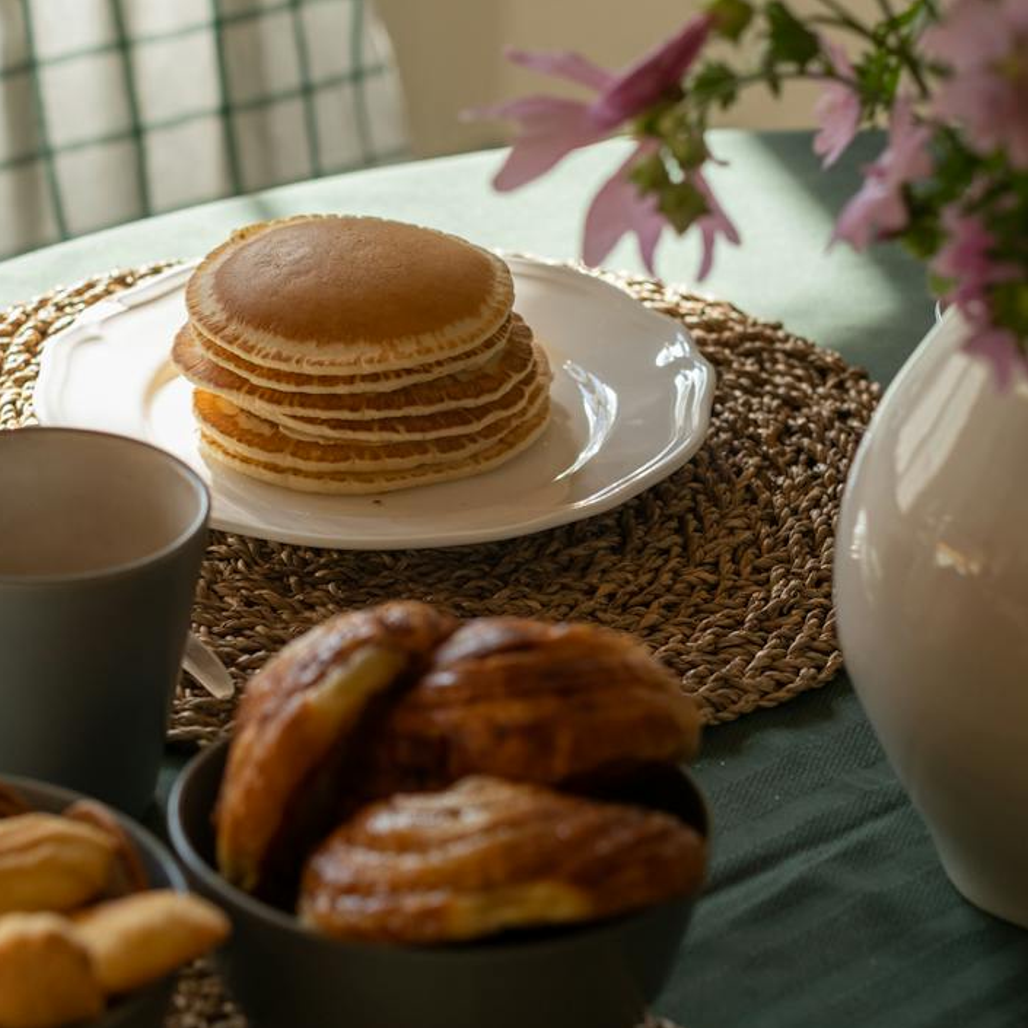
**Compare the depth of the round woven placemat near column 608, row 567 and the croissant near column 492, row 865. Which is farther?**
The round woven placemat.

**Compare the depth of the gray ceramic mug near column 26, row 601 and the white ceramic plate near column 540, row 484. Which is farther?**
The white ceramic plate.

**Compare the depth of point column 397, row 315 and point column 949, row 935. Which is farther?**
Point column 397, row 315.

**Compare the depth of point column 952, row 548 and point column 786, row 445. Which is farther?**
Point column 786, row 445.

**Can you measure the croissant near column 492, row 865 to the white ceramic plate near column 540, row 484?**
Approximately 39.8 cm.

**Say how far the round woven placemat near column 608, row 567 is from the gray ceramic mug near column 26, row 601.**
Approximately 29.1 cm.

